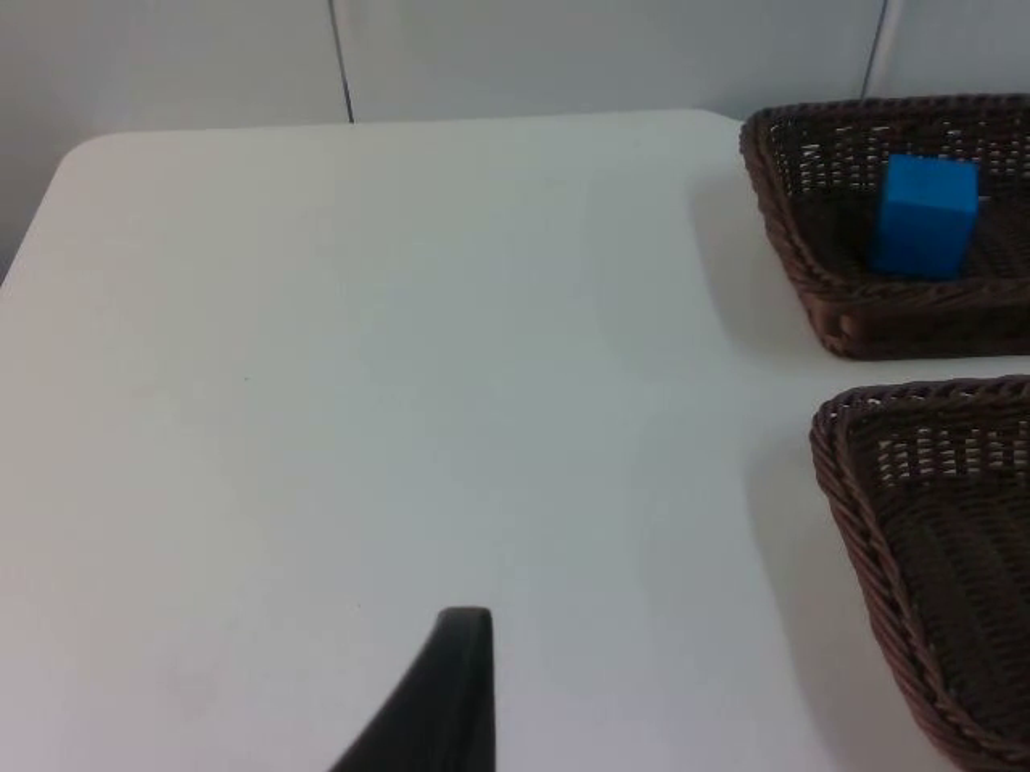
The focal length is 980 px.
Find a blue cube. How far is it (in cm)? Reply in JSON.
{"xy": [929, 214], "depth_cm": 56.3}
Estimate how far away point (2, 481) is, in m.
0.522
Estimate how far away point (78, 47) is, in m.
0.699
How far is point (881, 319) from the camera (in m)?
0.524
